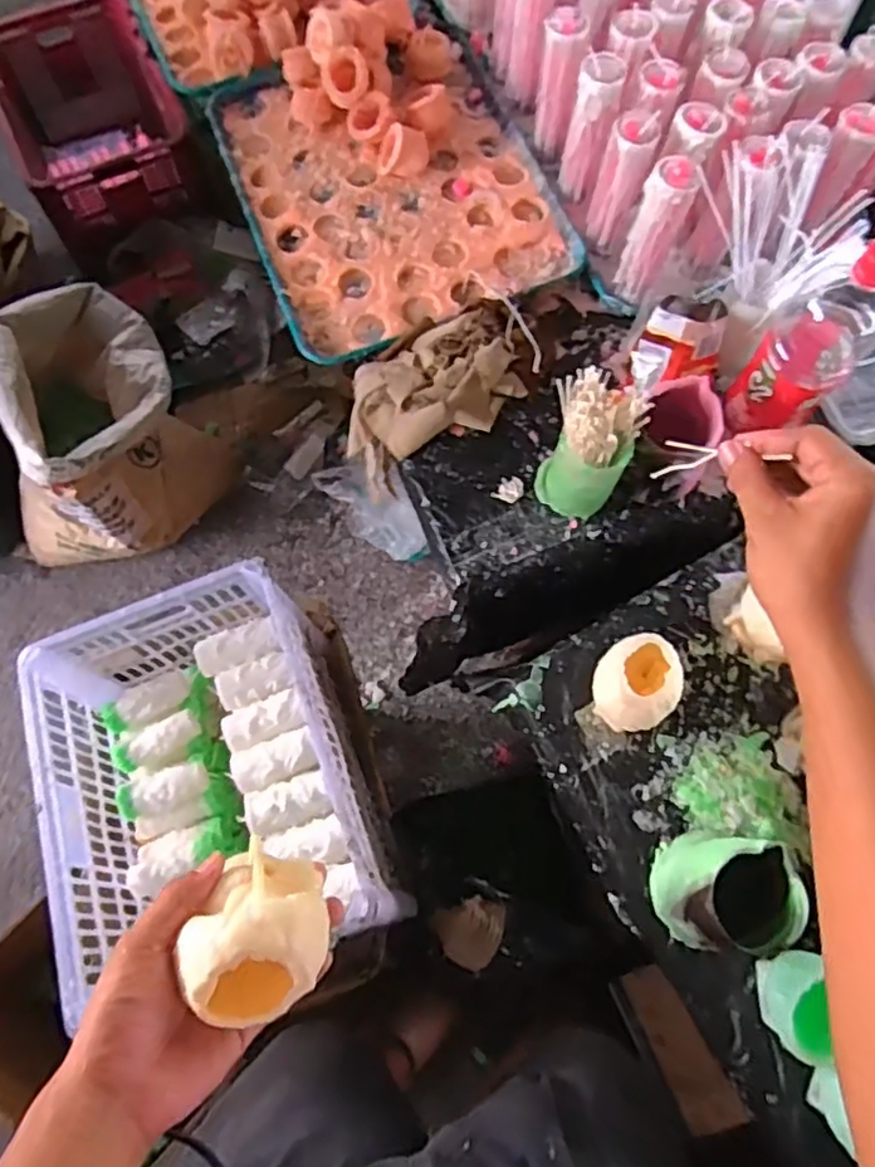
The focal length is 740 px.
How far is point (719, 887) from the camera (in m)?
0.553
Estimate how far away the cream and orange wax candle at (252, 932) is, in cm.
41.5
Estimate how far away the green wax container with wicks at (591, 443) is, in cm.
70.5
